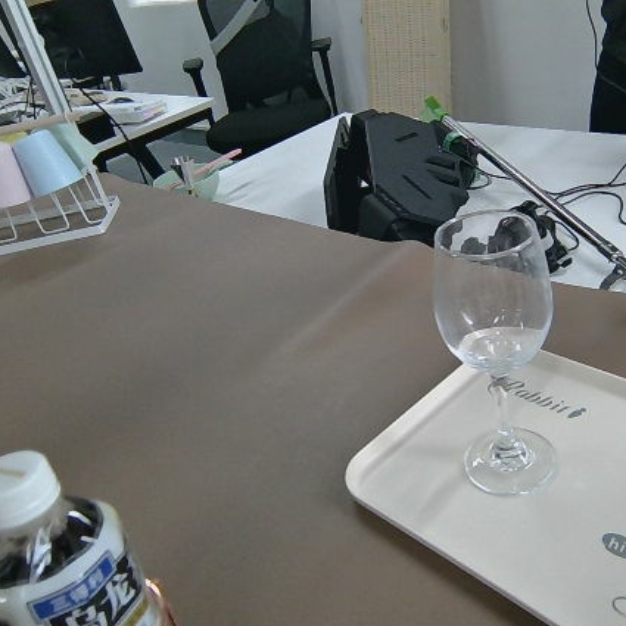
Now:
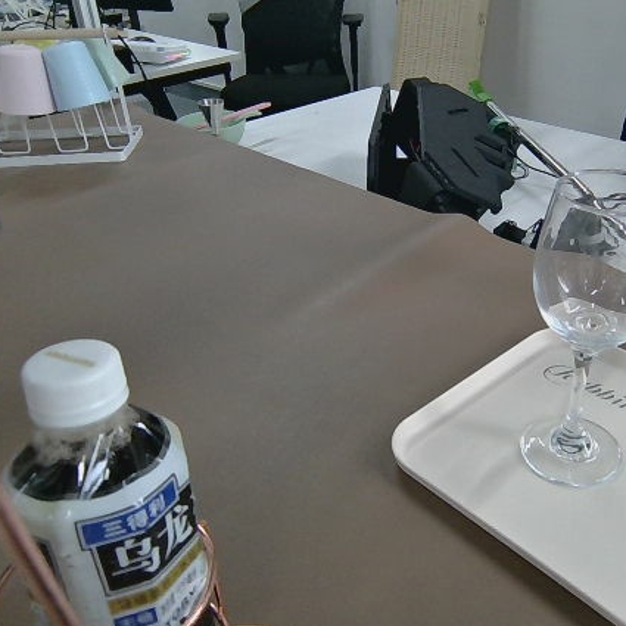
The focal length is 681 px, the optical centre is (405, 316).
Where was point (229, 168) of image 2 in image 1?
[201, 225]
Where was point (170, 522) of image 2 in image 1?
[111, 589]
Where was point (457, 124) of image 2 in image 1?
[406, 150]
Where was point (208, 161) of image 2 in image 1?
[182, 221]
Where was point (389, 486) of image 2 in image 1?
[348, 517]
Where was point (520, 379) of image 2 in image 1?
[468, 397]
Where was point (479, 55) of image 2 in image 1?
[448, 59]
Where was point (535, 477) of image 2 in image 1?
[479, 491]
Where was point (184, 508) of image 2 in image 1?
[124, 576]
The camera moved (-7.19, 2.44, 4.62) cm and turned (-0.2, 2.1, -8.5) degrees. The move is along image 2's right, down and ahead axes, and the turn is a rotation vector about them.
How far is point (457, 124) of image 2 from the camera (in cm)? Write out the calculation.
In image 1: (406, 150)
Lens distortion: small
Without the rotation = (406, 150) rotated by (0.2, -2.1, 8.5) degrees = (406, 148)
Disparity in x = 406 - 457 = -51 px
Pixels from centre = 406 - 405 = 1 px
Depth = (focal length * move right - pixels from centre * move ahead) / disparity = (681 * (-7.19) - 1 * 4.62) / (-51) = (-4896.39 - 4.62) / (-51) = -4901.01 / (-51) = 96.1 cm
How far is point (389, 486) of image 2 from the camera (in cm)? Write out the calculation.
In image 1: (348, 517)
Lens distortion: small
Without the rotation = (348, 517) rotated by (0.2, -2.1, 8.5) degrees = (294, 503)
Disparity in x = 294 - 389 = -95 px
Pixels from centre = 294 - 405 = -111 px
Depth = (focal length * move right - pixels from centre * move ahead) / disparity = (681 * (-7.19) - (-111) * 4.62) / (-95) = (-4896.39 - (-512.82)) / (-95) = -4383.57 / (-95) = 46.1 cm
